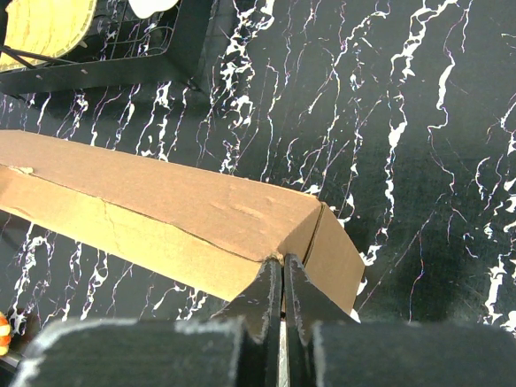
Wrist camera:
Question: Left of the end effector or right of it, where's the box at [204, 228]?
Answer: left

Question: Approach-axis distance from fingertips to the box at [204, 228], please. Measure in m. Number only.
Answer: 0.018

